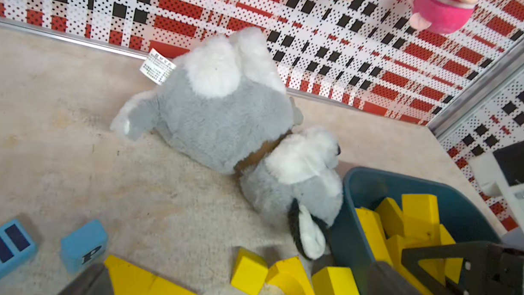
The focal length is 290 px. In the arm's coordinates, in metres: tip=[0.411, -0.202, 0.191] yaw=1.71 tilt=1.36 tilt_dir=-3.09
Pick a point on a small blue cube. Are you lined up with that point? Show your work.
Small blue cube: at (84, 250)
Spot straight below the gripper: below the image
Gap right in the image ≈ -0.062 m
Gap up in the image ≈ 0.065 m
Image right, in the arm's axes = (cos(yaw), sin(yaw)) = (cos(1.71), sin(1.71)) = (-0.139, 0.990)
Image up, in the arm's axes = (-sin(yaw), cos(yaw)) = (-0.990, -0.139)
Move = gap right × image right + gap up × image up = -0.062 × (-0.139, 0.990) + 0.065 × (-0.990, -0.139) = (-0.056, -0.070) m
Target = tip + move = (0.411, -0.202) + (-0.056, -0.070) = (0.355, -0.272) m
Distance to move = √((-0.056)² + (-0.070)²) = 0.090 m
Lined up (within 0.02 m)? 0.090 ≥ 0.02, so no
